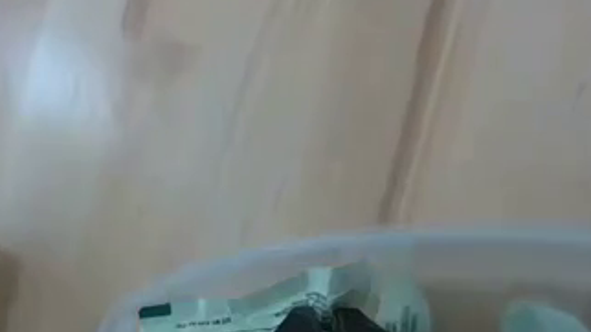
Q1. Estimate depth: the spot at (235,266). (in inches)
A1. 7.4 in

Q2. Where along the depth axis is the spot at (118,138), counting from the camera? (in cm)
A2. 21.9 cm

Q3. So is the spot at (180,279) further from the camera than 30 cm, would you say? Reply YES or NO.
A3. NO

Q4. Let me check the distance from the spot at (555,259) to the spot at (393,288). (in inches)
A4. 1.6 in

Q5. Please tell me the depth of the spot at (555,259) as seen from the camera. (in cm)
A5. 14.7 cm

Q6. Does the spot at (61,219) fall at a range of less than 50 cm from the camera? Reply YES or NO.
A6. YES

